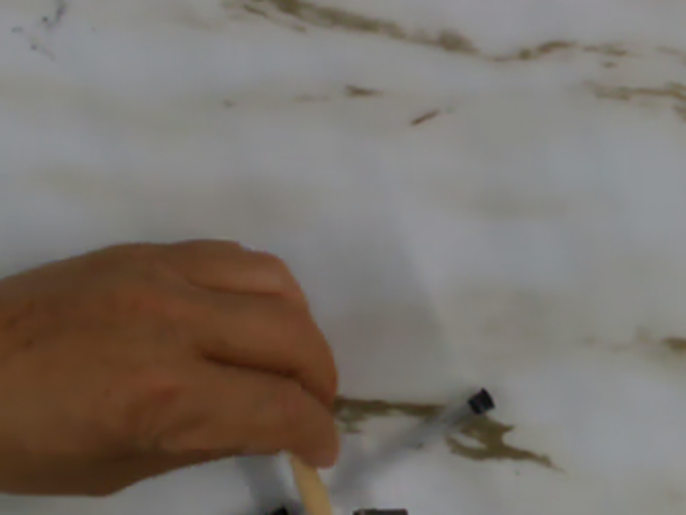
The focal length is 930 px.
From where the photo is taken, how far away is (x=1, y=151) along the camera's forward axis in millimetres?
319

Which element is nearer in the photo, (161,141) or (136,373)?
(136,373)

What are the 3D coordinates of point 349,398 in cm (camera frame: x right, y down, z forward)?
(0.2, 5.1, 33.4)

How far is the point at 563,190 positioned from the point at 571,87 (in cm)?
3.6

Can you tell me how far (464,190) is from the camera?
1.096ft

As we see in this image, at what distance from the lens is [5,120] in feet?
1.04

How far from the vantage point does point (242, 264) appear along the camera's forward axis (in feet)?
0.86

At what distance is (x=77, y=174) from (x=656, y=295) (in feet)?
0.69

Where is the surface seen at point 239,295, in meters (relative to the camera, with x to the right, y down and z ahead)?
(-0.029, 0.011, 0.258)

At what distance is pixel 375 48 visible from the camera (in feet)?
1.08

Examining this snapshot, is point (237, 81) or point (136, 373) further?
point (237, 81)

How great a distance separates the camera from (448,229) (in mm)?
334

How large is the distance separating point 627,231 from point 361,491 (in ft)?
0.44

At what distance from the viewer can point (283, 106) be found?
32.6cm

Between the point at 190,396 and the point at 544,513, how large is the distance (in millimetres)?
165

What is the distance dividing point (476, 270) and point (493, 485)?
0.08m

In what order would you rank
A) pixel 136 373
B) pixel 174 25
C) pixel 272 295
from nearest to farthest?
pixel 136 373
pixel 272 295
pixel 174 25

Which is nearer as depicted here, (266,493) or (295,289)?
(295,289)

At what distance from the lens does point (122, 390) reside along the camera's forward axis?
0.769 feet

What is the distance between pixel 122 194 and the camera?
1.060ft

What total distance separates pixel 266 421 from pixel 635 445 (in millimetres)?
163

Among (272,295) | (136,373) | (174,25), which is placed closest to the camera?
(136,373)

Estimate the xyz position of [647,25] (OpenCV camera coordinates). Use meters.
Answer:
(0.108, -0.082, 0.336)
